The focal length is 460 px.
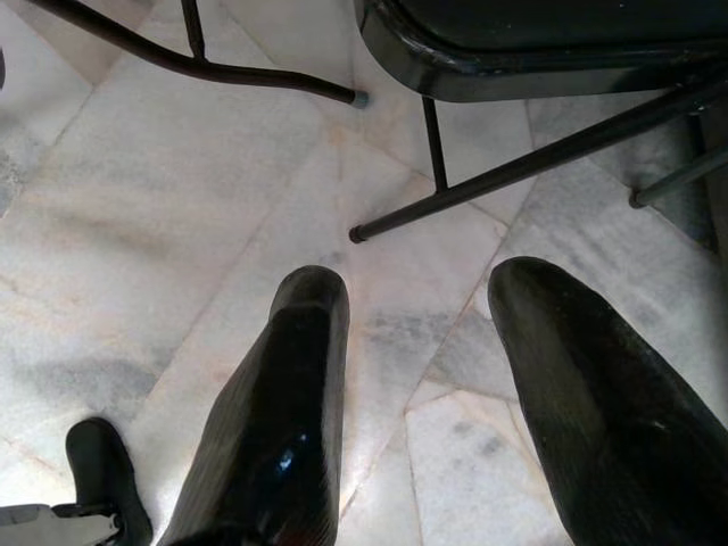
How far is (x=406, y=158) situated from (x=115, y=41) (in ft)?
1.289

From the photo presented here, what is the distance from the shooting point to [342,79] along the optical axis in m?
0.695

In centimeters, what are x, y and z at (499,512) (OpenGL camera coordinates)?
(19.1, -34.5, -64.5)

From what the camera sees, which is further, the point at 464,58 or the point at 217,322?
the point at 217,322

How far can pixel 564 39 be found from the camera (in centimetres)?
27.6

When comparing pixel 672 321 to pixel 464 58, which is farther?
pixel 672 321

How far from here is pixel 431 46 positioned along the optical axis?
0.269 meters

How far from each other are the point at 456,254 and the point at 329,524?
628mm

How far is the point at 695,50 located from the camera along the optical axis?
29.3 centimetres

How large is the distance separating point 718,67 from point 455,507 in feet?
1.937

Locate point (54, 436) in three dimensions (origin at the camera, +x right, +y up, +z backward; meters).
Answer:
(-0.429, -0.231, -0.627)

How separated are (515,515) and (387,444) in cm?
20.9

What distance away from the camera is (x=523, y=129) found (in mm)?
705

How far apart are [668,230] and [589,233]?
12.5cm

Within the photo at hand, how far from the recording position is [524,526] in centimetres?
64.5

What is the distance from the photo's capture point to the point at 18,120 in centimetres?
67.1

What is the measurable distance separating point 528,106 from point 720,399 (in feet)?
1.737

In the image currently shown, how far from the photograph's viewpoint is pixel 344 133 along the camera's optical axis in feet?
2.249

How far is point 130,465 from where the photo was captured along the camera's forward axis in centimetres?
62.5

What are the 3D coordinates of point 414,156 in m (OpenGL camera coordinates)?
(0.074, 0.168, -0.686)
